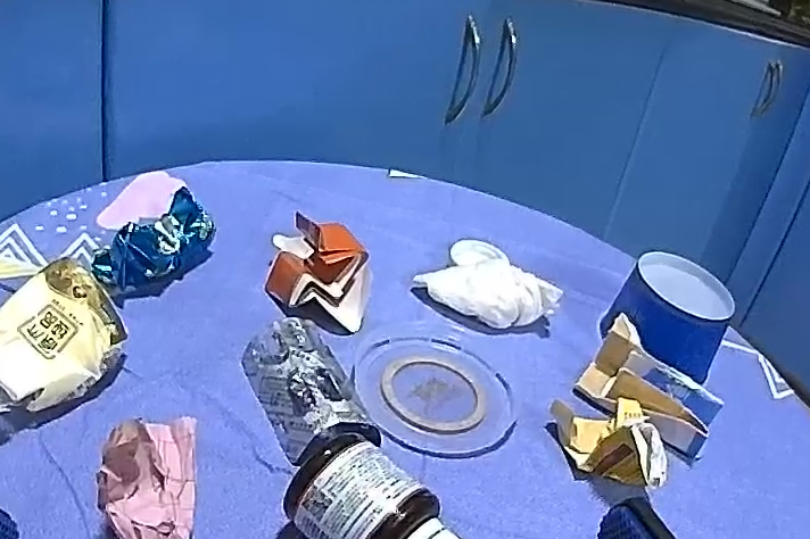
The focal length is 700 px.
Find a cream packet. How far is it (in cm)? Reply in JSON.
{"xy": [43, 348], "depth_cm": 30.7}
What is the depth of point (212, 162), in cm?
52.2
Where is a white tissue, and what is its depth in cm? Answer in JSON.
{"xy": [487, 288], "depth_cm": 39.8}
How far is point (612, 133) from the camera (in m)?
0.850
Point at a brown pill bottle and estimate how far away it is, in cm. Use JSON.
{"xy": [375, 519], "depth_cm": 23.8}
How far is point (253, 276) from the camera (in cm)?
41.2
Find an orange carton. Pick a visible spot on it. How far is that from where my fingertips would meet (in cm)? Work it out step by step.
Where the fingertips would meet: pixel (304, 505), depth ≈ 13.1 cm
Orange carton: pixel (316, 280), depth ≈ 38.5 cm
Forward = object depth - fingertip depth = 38.5 - 13.1 = 25.4 cm
Right of the fingertips ≈ 0.6 cm
Down from the fingertips ≈ -5.8 cm
Total distance = √(forward² + right² + down²) = √(25.4² + 0.6² + (-5.8)²) = 26.1 cm
